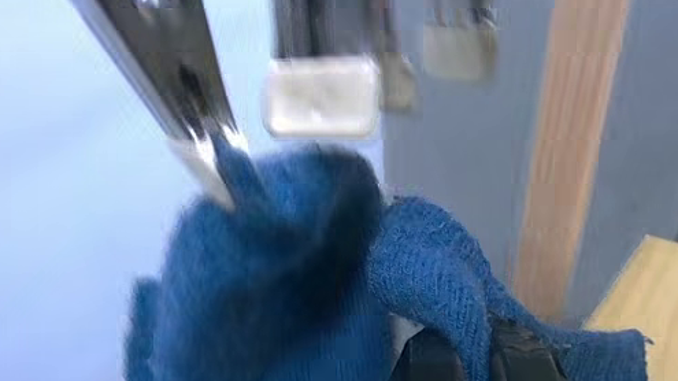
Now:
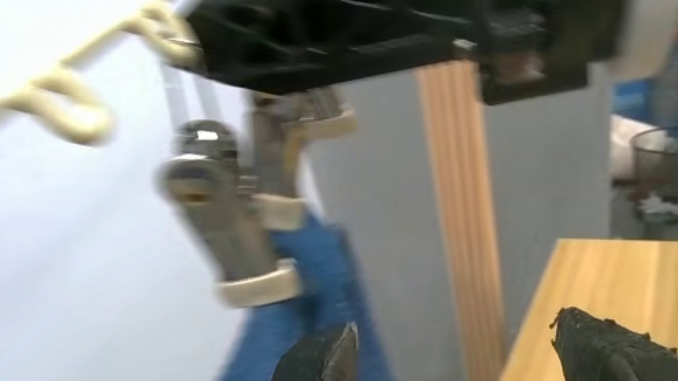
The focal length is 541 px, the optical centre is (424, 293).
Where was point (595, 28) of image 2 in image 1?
out of view
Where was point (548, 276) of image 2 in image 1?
[628, 272]
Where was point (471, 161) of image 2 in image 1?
[583, 111]
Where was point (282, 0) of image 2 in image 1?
moved
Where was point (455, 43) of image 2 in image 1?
moved
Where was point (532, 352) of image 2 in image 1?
hidden
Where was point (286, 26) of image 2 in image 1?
moved
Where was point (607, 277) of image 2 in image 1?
out of view
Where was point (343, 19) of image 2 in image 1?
moved
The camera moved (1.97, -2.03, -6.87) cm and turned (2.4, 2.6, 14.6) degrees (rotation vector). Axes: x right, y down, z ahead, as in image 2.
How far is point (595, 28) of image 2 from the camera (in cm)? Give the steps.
Same point in image 1: out of view, so can't triangulate
Depth ≈ 11.2 cm
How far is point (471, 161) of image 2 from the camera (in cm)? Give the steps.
Same point in image 1: (583, 111)
Lens distortion: small
Without the rotation = (583, 111) rotated by (-2.4, -2.6, -14.6) degrees = (508, 107)
Disparity in y = 107 − 161 = -54 px
Pixels from centre = 107 − 293 = -186 px
Depth = (focal length × move down − pixels from centre × move ahead) / disparity = (541 × (-2.03) − (-186) × (-6.87)) / (-54) = (-1098.23 − 1277.82) / (-54) = -2376.05 / (-54) = 44.0 cm
